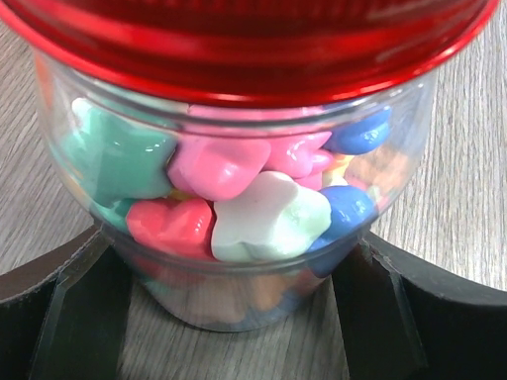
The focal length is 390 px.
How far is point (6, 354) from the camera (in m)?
0.062
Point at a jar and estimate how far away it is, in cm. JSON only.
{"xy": [236, 94], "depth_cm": 5.4}
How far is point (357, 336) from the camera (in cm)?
11.1
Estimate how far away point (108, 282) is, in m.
0.110
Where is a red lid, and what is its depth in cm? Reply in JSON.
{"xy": [249, 20], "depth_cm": 4.7}
